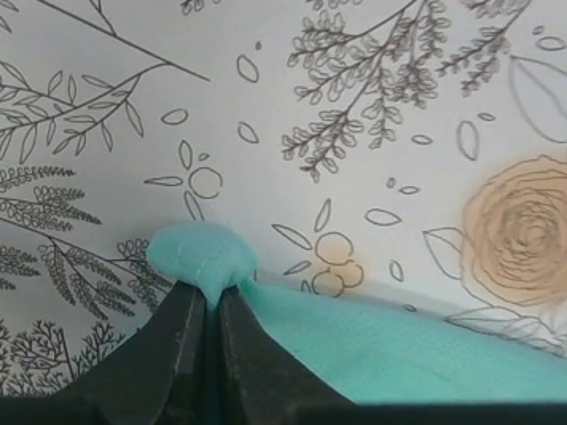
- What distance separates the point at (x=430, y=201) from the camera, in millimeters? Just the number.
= 160
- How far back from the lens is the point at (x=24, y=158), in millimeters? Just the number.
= 148
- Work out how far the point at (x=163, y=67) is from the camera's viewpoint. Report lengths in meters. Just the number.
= 0.146
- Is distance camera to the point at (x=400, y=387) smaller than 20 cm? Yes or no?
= yes
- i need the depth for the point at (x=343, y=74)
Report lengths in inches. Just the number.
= 5.9
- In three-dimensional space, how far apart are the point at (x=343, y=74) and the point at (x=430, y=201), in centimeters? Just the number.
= 3.9
